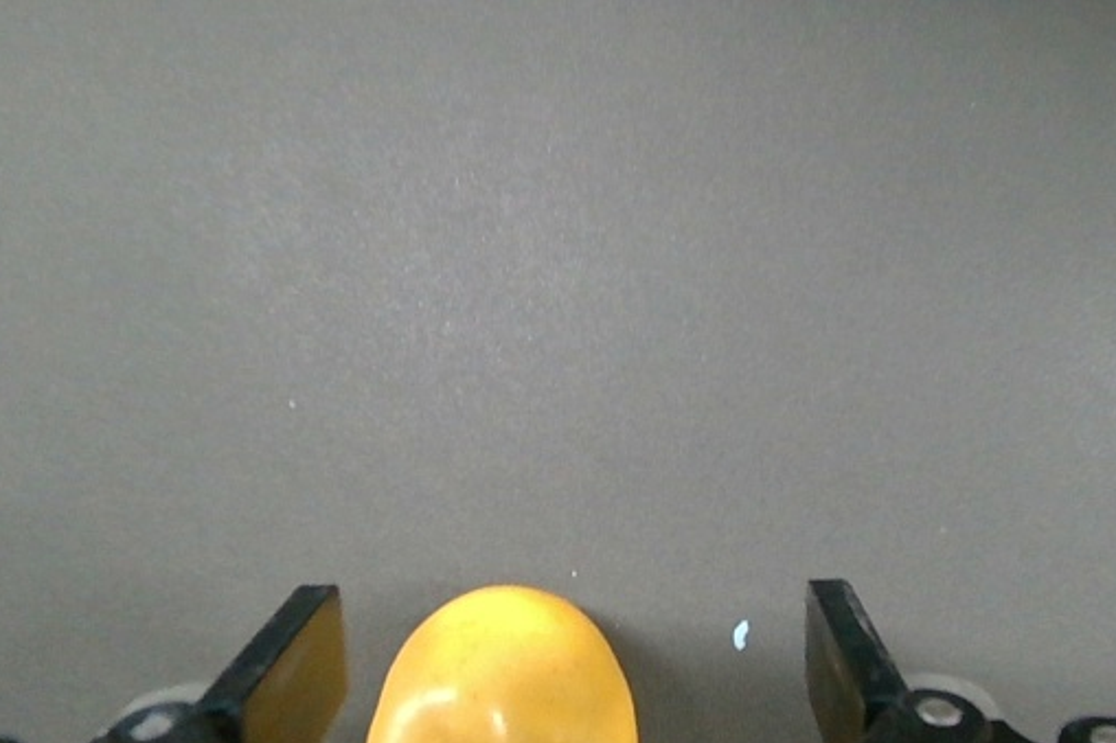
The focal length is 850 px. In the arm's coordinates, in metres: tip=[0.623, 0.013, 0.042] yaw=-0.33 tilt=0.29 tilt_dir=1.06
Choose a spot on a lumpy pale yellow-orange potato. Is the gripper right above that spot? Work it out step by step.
Lumpy pale yellow-orange potato: pixel (500, 719)
Spot straight below the gripper: (579, 630)
Error right in the picture ≈ -0.015 m
Error up in the picture ≈ -0.015 m
Picture right, in the arm's axes = (cos(yaw), sin(yaw)) = (cos(-0.33), sin(-0.33)) = (0.946, -0.324)
Picture up, in the arm's axes = (-sin(yaw), cos(yaw)) = (0.324, 0.946)
Move = error right · picture right + error up · picture up = -0.015 · (0.946, -0.324) + (-0.015) · (0.324, 0.946) = (-0.019, -0.009) m
New position = tip + move = (0.623, 0.013) + (-0.019, -0.009) = (0.604, 0.004) m
Distance to move = √((-0.019)² + (-0.009)²) = 0.021 m
Lined up (within 0.02 m)? 0.021 ≥ 0.02, so no
